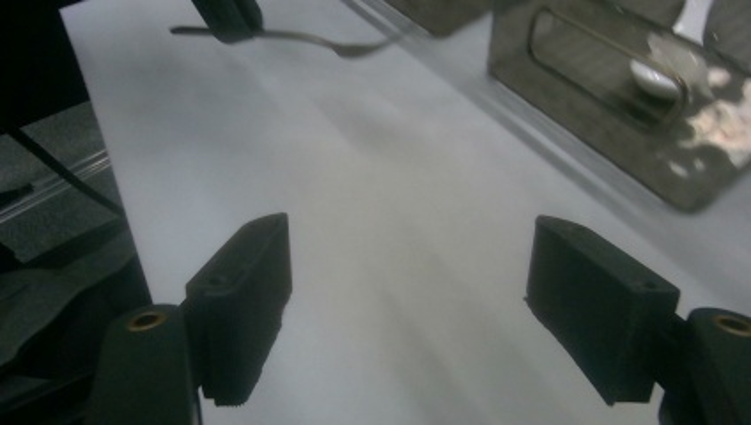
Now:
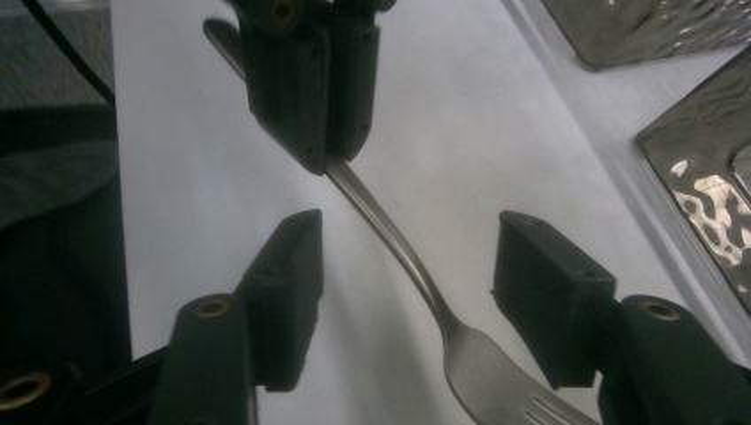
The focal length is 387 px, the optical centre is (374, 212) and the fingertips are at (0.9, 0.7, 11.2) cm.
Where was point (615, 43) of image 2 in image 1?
[446, 12]
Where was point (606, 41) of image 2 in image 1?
[440, 14]
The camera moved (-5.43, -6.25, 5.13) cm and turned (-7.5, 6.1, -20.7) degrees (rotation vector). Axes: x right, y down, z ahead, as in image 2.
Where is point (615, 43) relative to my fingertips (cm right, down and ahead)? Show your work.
Match in image 1: (446, 12)
Lens distortion: small
Without the rotation = (446, 12) rotated by (7.5, -6.1, 20.7) degrees = (487, -16)
Shift in x = 487 - 615 = -128 px
Pixels from centre = 487 - 374 = 113 px
Depth = (focal length * move right - pixels from centre * move ahead) / shift = (387 * (-5.43) - 113 * 5.13) / (-128) = (-2101.41 - 579.69) / (-128) = -2681.1 / (-128) = 20.9 cm
Right of the camera ≈ 13.2 cm
Down from the camera ≈ -9.3 cm
From the fingertips = (right, down, depth) - fingertips = (13.2, -9.3, 20.9) - (0.9, 0.7, 11.2) = (12.3, -10.0, 9.7) cm
Would the fingertips close on that exact spot? no
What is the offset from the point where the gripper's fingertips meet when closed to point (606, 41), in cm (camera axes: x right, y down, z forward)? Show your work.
Match in image 1: (440, 14)
Lens distortion: small
Without the rotation = (440, 14) rotated by (7.5, -6.1, 20.7) degrees = (480, -16)
Shift in x = 480 - 606 = -126 px
Pixels from centre = 480 - 374 = 106 px
Depth = (focal length * move right - pixels from centre * move ahead) / shift = (387 * (-5.43) - 106 * 5.13) / (-126) = (-2101.41 - 543.78) / (-126) = -2645.19 / (-126) = 21.0 cm
Right of the camera ≈ 12.7 cm
Down from the camera ≈ -9.4 cm
From the fingertips = (right, down, depth) - fingertips = (12.7, -9.4, 21.0) - (0.9, 0.7, 11.2) = (11.8, -10.1, 9.8) cm
Would the fingertips close on that exact spot? no
